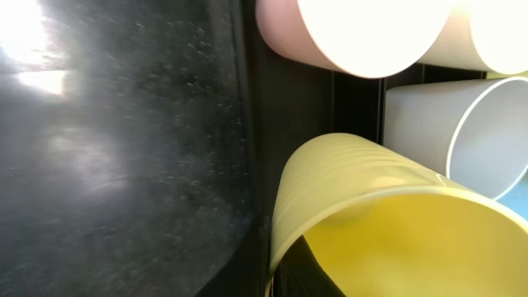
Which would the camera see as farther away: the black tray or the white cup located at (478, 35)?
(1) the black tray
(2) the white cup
1
